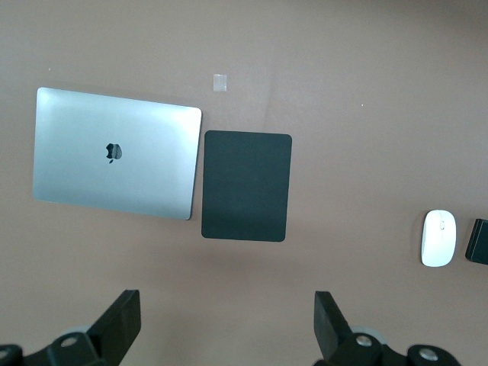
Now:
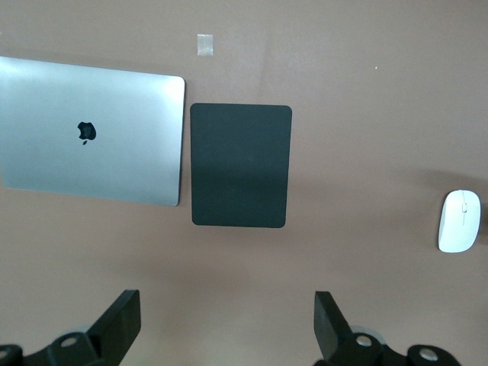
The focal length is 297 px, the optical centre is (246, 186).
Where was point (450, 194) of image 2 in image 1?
[429, 213]
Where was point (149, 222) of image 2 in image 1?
[163, 234]
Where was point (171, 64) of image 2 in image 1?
[191, 97]
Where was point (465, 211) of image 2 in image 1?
[443, 228]
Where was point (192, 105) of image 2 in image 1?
[206, 132]
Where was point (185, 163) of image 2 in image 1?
[198, 182]
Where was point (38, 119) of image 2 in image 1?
[72, 140]
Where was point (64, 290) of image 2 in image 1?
[78, 298]
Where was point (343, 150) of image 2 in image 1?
[336, 173]
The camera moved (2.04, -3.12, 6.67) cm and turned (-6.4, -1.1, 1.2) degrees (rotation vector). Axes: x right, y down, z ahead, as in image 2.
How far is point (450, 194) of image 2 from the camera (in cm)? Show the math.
Same point in image 1: (429, 213)
Lens distortion: small
With the camera's turn undone = (429, 213) rotated by (6.4, 1.1, -1.2) degrees = (437, 176)
Shift in y = 176 - 194 = -18 px
Pixels from centre = 176 - 186 = -10 px
Depth = (focal length * move down - pixels from centre * move ahead) / shift = (297 * (-3.12) - (-10) * 6.67) / (-18) = (-926.64 - (-66.7)) / (-18) = -859.94 / (-18) = 47.8 cm
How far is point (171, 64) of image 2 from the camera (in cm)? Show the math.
Same point in image 1: (191, 97)
Lens distortion: small
With the camera's turn undone = (191, 97) rotated by (6.4, 1.1, -1.2) degrees = (192, 61)
Shift in x = 192 - 171 = 21 px
Pixels from centre = 192 - 246 = -54 px
Depth = (focal length * move right - pixels from centre * move ahead) / shift = (297 * 2.04 - (-54) * 6.67) / 21 = (605.88 - (-360.18)) / 21 = 966.06 / 21 = 46.0 cm
